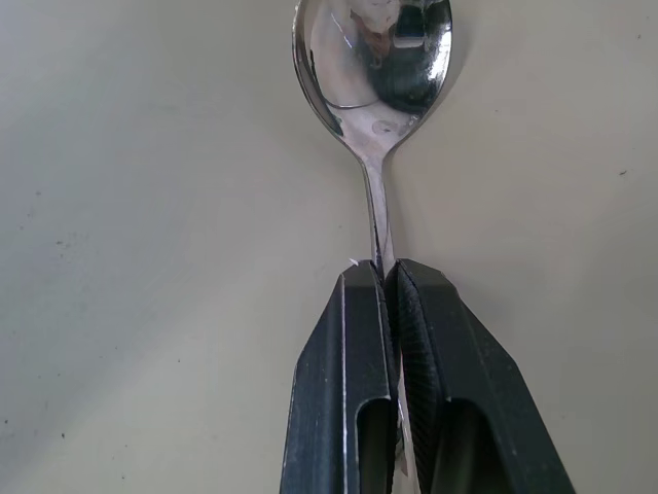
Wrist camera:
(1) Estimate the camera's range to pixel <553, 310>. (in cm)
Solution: ~9.8 centimeters
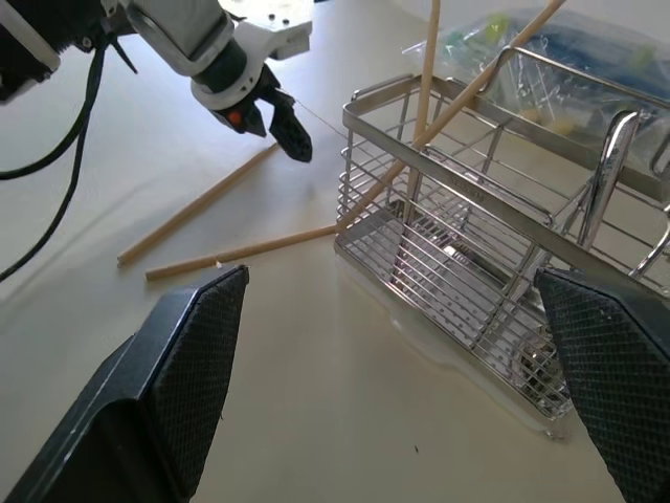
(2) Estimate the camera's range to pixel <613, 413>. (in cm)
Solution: ~7.2 centimeters
